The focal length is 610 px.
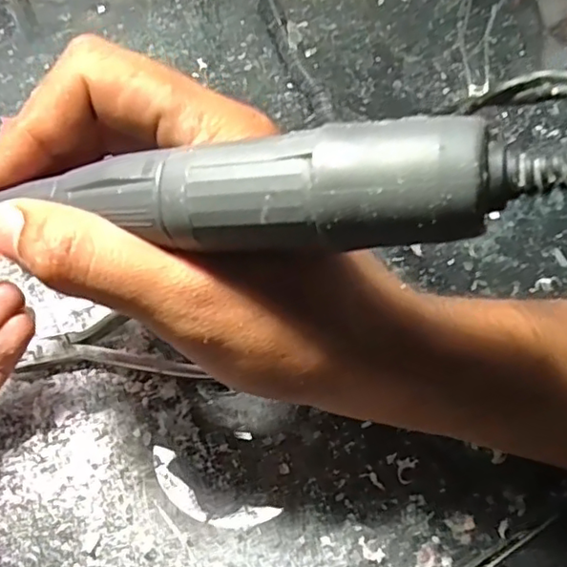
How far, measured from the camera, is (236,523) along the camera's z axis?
224mm

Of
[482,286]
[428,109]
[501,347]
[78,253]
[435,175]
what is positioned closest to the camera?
[435,175]

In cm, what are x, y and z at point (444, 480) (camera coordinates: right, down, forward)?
(6.2, 7.7, 23.0)

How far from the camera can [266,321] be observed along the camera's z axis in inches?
6.41

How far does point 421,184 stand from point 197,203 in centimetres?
5.2

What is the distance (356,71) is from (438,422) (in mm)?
240

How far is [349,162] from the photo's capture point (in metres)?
0.129

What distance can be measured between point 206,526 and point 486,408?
4.47 inches

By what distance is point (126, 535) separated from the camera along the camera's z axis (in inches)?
8.82

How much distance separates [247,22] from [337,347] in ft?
0.950

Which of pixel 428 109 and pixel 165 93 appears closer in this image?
pixel 165 93

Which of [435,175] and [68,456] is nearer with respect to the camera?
[435,175]

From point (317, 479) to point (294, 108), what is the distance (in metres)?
0.211

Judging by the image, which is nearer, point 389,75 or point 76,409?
point 76,409

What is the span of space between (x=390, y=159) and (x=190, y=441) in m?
0.159

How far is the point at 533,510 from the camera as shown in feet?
0.735

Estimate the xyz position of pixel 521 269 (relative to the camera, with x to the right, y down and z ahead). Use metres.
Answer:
(0.110, -0.006, 0.282)

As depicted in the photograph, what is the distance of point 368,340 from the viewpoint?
0.176 meters

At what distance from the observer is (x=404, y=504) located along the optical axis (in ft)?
0.740

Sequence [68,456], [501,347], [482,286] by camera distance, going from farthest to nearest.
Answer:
[482,286] → [68,456] → [501,347]

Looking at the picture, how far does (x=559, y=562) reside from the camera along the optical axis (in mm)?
213

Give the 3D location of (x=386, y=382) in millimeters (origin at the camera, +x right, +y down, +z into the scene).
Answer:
(32, 31, 185)

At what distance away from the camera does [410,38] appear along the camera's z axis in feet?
1.233
